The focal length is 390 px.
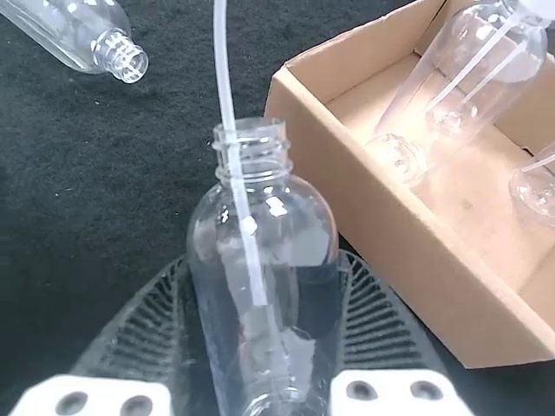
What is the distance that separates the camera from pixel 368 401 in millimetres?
94

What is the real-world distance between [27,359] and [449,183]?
0.220 metres

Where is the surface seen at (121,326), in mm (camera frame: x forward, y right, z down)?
(116, -44, 36)

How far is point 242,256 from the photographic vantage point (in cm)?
13.1

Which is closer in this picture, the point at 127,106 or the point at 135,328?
the point at 135,328

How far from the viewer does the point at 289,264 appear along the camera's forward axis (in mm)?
133

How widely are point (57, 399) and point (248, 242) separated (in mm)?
66

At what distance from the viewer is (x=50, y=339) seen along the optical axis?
154 millimetres

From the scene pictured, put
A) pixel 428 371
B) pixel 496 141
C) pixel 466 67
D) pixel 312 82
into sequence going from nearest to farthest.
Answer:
pixel 428 371
pixel 466 67
pixel 312 82
pixel 496 141

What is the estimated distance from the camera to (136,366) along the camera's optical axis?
105 mm

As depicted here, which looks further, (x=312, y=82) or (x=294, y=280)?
(x=312, y=82)

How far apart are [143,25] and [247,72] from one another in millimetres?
68

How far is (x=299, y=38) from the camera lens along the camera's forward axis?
0.255 metres

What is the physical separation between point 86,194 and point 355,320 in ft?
0.436

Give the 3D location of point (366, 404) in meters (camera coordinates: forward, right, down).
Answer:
(0.092, 0.022, 0.047)

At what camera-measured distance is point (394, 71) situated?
0.260m

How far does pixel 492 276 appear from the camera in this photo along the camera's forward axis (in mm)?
146

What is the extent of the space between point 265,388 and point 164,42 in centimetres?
19.5

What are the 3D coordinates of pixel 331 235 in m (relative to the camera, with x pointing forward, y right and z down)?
(0.140, 0.021, 0.011)

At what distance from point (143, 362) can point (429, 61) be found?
15.7cm

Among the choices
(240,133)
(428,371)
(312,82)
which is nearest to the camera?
(428,371)

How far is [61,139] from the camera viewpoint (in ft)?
0.628

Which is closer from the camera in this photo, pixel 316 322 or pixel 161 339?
pixel 161 339
